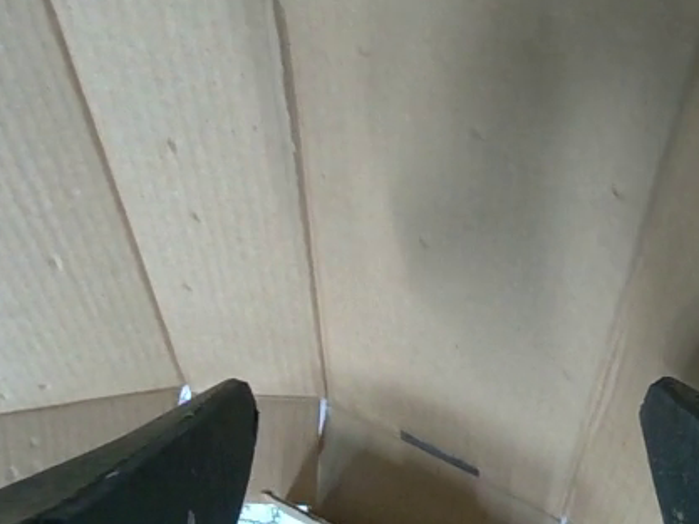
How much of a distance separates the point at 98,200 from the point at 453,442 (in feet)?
0.404

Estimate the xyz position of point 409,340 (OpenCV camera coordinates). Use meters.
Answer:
(0.018, 0.023, 0.208)

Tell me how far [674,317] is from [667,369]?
1.4cm

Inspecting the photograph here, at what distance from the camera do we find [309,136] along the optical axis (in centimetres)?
18.4

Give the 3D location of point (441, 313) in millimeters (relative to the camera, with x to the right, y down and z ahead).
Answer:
(25, 14, 193)

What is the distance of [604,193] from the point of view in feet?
0.467

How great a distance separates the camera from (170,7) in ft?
0.550

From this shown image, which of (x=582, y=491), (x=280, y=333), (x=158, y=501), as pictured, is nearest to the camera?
(x=158, y=501)

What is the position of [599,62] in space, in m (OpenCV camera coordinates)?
(0.046, -0.036, 0.129)

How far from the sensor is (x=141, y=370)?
9.82 inches

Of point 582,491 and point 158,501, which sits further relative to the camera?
point 582,491

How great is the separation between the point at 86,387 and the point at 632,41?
202 mm

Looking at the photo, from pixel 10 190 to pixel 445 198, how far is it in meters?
0.111

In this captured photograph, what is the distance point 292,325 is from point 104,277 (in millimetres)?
55

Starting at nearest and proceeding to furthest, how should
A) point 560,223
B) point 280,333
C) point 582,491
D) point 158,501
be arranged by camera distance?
point 158,501 → point 560,223 → point 582,491 → point 280,333

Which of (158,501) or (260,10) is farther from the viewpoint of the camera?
(260,10)

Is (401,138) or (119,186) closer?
(401,138)

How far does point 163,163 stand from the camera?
195 millimetres

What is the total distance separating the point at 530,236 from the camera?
0.161 metres

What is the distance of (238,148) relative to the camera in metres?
0.189

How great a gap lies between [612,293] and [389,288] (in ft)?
0.213

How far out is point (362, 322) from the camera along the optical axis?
0.707 feet

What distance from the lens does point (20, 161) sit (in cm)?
19.3
